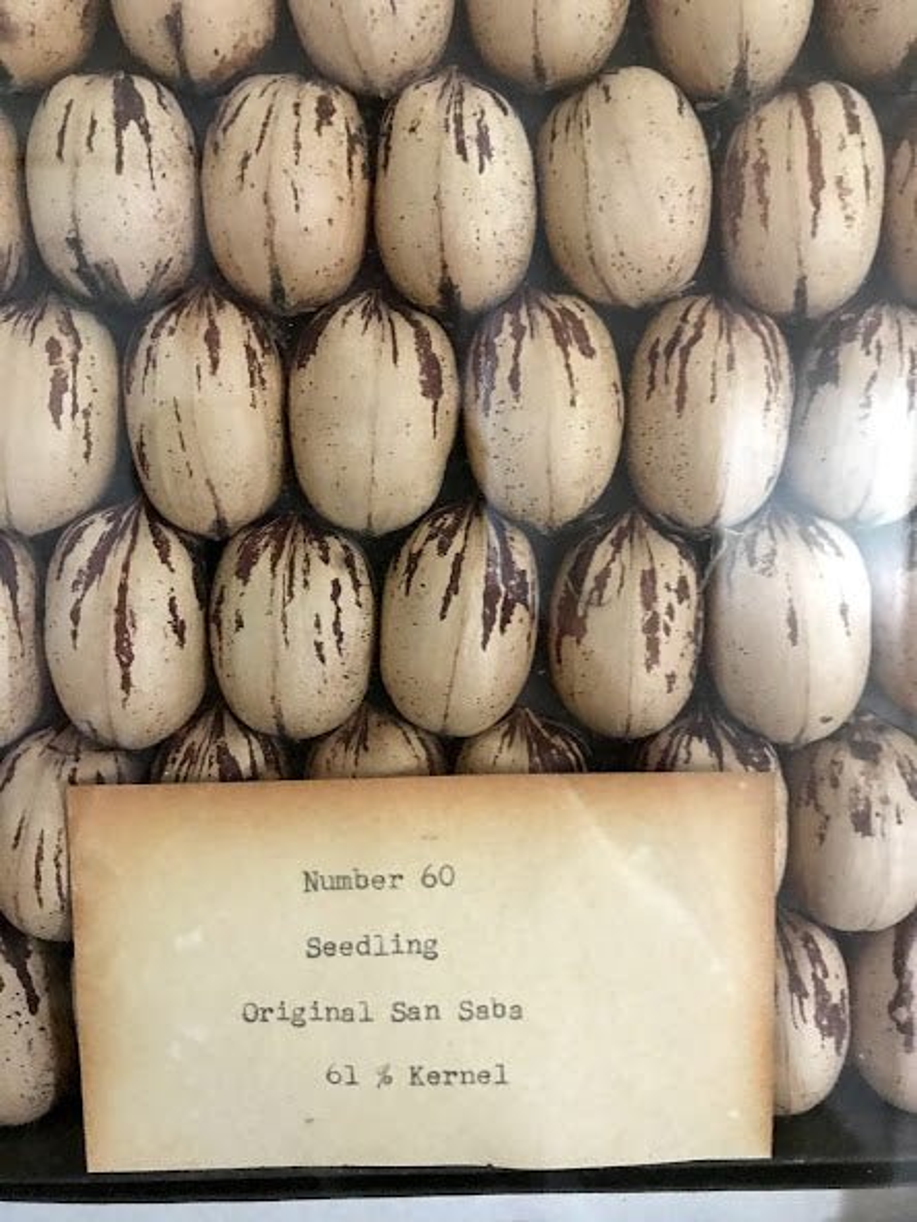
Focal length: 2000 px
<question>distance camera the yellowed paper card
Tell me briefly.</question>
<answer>Estimated at 0.260 meters.</answer>
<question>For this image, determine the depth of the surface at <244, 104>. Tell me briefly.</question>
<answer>Somewhere near 0.248 meters.</answer>
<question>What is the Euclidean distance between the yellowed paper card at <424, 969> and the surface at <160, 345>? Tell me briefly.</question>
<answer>~0.087 meters</answer>
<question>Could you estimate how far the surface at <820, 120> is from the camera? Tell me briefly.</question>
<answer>Roughly 0.248 meters from the viewpoint.</answer>
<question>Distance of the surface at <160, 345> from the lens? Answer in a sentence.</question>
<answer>It's roughly 0.250 meters from the lens.</answer>
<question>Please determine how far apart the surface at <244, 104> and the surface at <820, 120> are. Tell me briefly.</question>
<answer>~0.071 meters</answer>
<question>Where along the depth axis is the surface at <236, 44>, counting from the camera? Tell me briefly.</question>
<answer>Maybe 0.247 meters.</answer>
